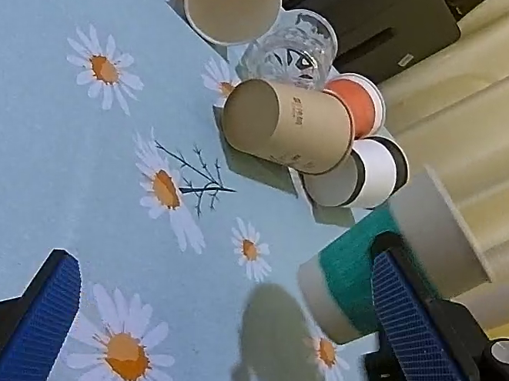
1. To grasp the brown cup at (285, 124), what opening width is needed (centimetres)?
5.5 centimetres
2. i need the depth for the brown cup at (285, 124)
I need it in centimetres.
31.0 centimetres
